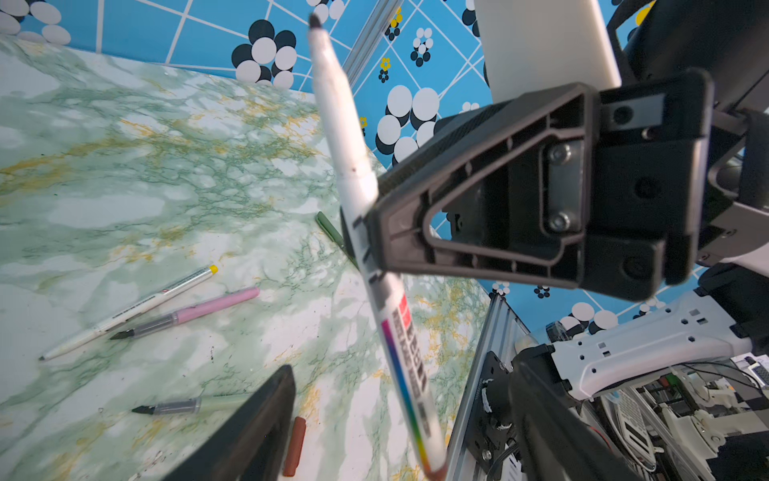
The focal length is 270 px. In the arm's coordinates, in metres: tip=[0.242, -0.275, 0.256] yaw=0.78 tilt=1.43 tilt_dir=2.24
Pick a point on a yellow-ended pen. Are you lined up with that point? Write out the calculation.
Yellow-ended pen: at (138, 308)
Where the gripper would land, going straight down: below the image
Offset right in the image ≈ -0.121 m
Offset up in the image ≈ 0.108 m
Image right, in the arm's axes = (cos(yaw), sin(yaw)) = (cos(0.78), sin(0.78)) = (0.711, 0.703)
Image up, in the arm's axes = (-sin(yaw), cos(yaw)) = (-0.703, 0.711)
Move = offset right * image right + offset up * image up = -0.121 * (0.711, 0.703) + 0.108 * (-0.703, 0.711) = (-0.162, -0.008) m
Goal = tip + move = (0.242, -0.275) + (-0.162, -0.008) = (0.080, -0.283) m
Distance to move = sqrt((-0.162)^2 + (-0.008)^2) = 0.162 m
Lined up (within 0.02 m)? 0.162 >= 0.02, so no
